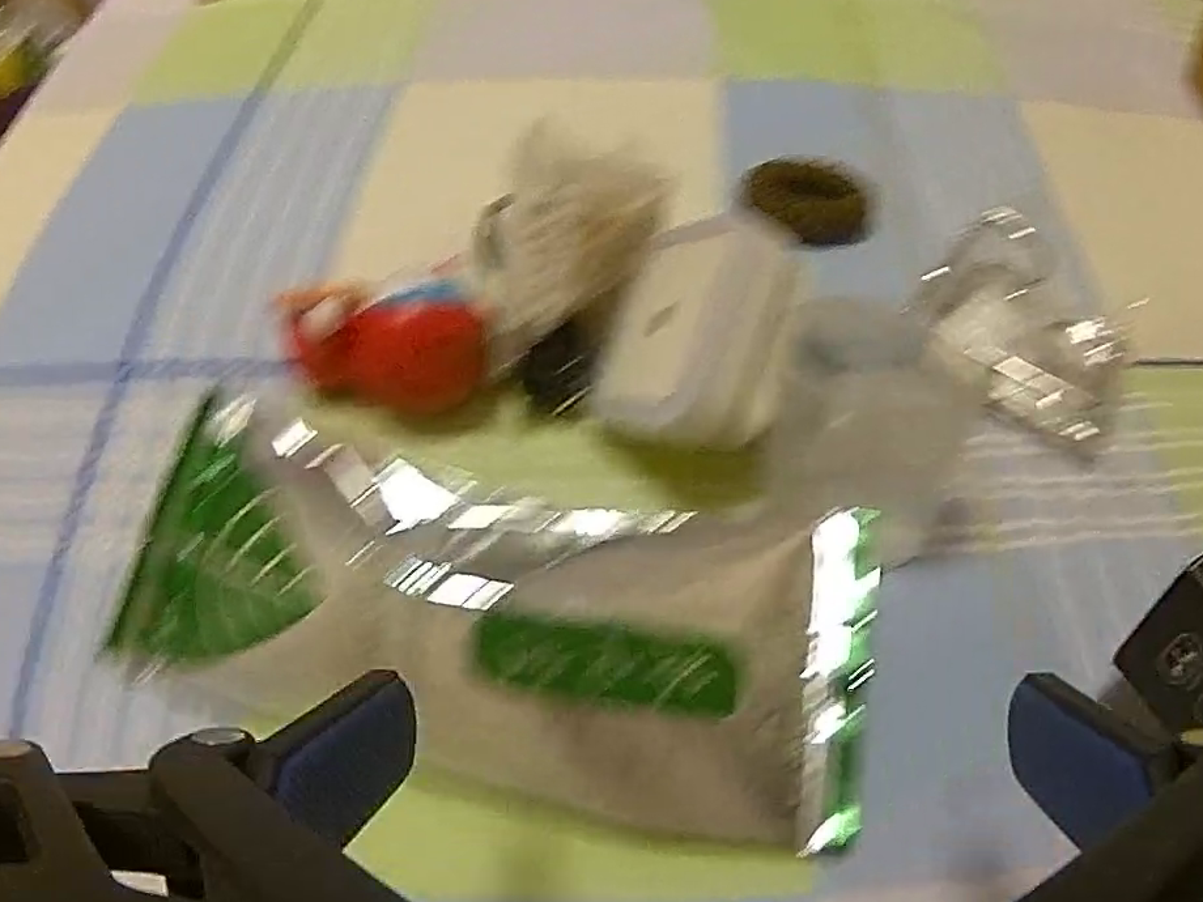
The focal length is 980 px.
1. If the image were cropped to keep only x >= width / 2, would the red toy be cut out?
yes
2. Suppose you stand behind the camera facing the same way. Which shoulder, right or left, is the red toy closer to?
left
